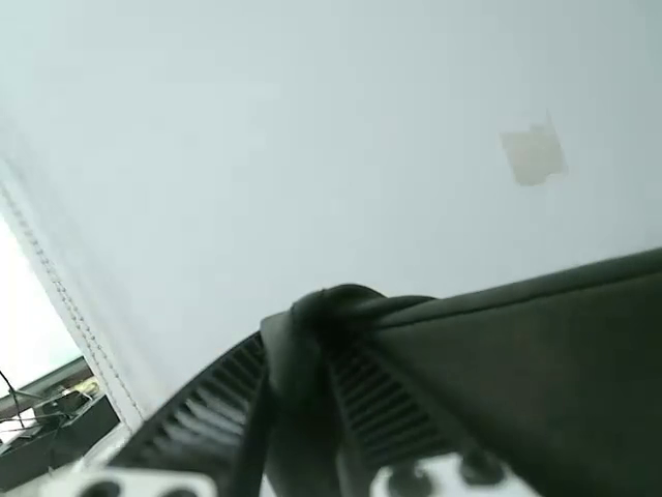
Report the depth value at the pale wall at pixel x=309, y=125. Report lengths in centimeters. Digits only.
57.5
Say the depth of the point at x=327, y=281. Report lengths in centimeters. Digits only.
59.2
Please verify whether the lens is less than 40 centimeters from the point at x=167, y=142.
no
